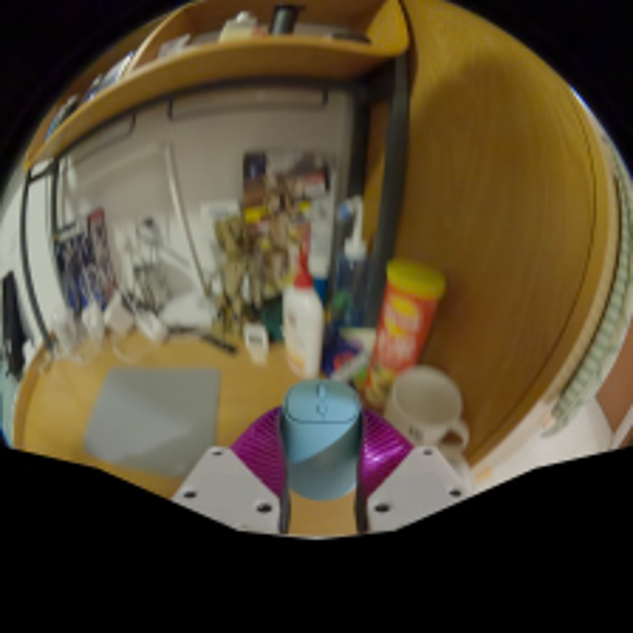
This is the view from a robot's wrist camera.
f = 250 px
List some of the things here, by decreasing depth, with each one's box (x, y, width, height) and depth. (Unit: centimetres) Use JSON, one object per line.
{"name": "white bottle", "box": [308, 198, 25, 107], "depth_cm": 52.8}
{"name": "clear pump bottle", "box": [331, 198, 39, 130], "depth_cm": 47.5}
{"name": "small white device", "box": [243, 322, 25, 43], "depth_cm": 44.6}
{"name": "small white device", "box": [136, 311, 34, 34], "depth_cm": 44.3}
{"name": "small white device", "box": [105, 291, 31, 45], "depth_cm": 43.5}
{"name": "white bottle", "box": [283, 252, 42, 127], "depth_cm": 34.2}
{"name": "white mug", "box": [384, 365, 85, 96], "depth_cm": 30.2}
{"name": "gray mouse pad", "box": [85, 367, 135, 111], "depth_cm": 29.5}
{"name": "red chip canister", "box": [365, 260, 81, 150], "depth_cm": 24.4}

